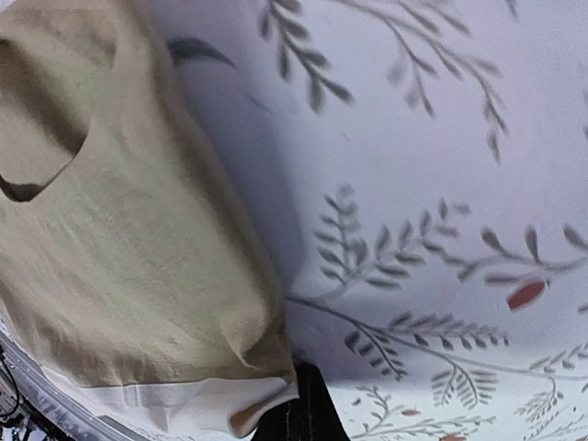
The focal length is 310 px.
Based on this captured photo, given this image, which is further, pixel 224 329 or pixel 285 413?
pixel 224 329

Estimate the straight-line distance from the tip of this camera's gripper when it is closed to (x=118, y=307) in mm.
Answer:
71

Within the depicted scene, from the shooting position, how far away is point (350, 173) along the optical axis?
6.2 centimetres

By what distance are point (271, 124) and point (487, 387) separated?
102mm

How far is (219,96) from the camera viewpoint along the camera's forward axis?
0.203ft

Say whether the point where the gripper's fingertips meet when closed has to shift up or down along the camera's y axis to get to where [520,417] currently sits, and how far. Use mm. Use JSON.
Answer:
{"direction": "down", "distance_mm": 25}

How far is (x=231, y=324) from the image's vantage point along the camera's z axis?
0.086m

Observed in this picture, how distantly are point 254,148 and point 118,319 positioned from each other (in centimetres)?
9.2

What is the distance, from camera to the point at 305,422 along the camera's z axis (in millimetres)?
67

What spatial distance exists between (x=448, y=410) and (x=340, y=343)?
0.053 meters

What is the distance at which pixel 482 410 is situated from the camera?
0.277 ft

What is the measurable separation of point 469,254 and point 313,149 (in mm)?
41

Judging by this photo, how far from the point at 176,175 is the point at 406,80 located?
2.05 inches

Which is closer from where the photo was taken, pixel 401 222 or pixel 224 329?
pixel 401 222

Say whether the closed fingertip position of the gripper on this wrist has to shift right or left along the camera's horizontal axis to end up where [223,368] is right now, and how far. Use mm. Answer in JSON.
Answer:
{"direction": "left", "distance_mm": 27}

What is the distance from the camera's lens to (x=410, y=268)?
0.223 ft

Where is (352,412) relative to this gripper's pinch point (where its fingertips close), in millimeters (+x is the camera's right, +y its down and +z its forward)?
(19, 19, 6)

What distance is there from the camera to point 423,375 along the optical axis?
0.082 m

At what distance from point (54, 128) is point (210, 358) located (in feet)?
0.301

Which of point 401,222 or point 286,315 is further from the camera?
point 286,315

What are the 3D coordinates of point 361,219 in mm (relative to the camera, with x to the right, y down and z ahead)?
(14, 0, 66)

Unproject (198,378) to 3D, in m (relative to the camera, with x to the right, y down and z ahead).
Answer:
(-0.039, 0.063, 0.110)

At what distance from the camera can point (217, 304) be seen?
8.4 cm

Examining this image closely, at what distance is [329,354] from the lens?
87 millimetres

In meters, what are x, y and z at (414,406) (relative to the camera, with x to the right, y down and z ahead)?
(0.041, 0.065, 0.090)
